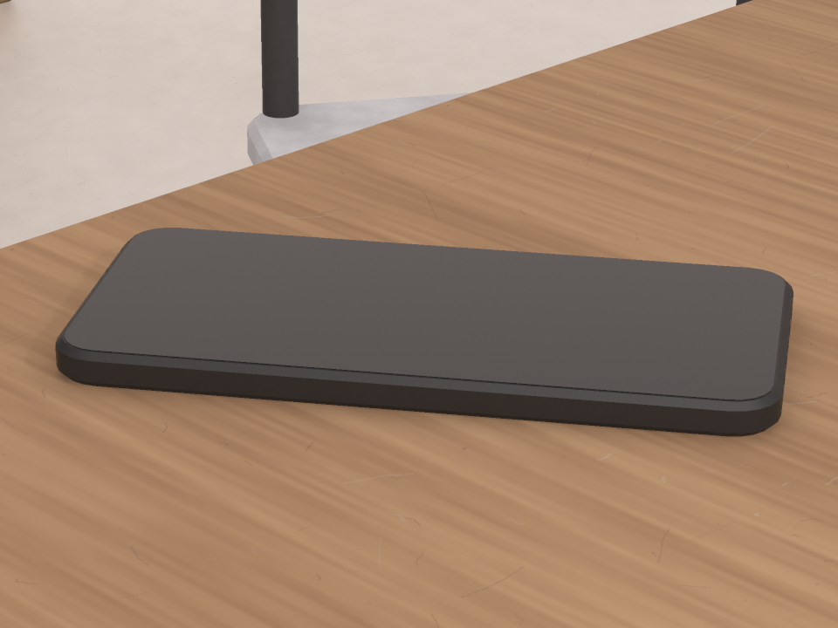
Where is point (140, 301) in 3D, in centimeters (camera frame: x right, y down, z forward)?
(-6.2, -0.3, 59.3)

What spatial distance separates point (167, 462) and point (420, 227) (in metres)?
0.139

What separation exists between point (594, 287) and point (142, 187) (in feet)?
8.559

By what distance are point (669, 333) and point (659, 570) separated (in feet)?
0.300

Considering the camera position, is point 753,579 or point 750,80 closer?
point 753,579

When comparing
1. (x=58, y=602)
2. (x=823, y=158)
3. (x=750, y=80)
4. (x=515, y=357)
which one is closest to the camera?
(x=58, y=602)

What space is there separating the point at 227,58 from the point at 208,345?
3087 mm

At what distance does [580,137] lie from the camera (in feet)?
2.353

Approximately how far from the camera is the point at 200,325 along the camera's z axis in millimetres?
581

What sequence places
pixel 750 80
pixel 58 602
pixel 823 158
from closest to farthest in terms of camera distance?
pixel 58 602 → pixel 823 158 → pixel 750 80

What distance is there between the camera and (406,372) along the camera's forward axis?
56.0cm

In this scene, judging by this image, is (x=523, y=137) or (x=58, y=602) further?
(x=523, y=137)

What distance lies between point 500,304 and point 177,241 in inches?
3.28

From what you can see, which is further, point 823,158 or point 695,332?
point 823,158

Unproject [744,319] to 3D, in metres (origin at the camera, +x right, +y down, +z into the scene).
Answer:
(0.071, 0.001, 0.586)

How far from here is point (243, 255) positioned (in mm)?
618

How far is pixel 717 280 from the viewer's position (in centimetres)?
60.6

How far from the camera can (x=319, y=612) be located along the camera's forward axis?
48.4cm

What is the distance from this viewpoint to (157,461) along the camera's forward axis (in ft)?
1.769

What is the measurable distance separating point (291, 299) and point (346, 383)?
0.041 metres

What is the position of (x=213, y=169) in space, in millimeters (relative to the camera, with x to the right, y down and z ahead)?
(-250, -175, 3239)

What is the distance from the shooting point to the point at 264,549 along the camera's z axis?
506 millimetres

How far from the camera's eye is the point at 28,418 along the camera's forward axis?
0.557 m
